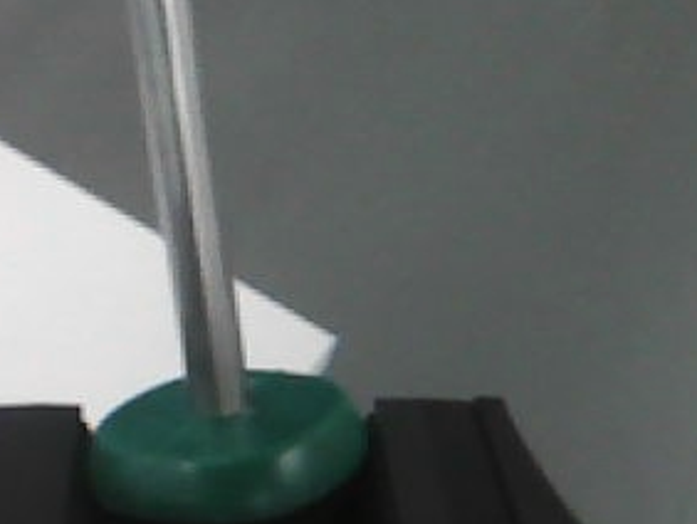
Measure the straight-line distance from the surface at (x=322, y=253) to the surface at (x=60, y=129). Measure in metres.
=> 0.43 metres
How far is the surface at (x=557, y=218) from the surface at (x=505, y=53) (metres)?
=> 0.35 metres
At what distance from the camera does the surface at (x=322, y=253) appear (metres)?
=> 1.66 metres
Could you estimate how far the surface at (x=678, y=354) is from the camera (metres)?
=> 1.67 metres
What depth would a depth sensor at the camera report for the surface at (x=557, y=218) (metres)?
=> 1.78 metres
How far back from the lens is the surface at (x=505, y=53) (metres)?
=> 2.00 metres
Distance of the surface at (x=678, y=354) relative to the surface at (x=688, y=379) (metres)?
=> 0.04 metres
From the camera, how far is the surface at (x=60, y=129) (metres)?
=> 1.75 metres
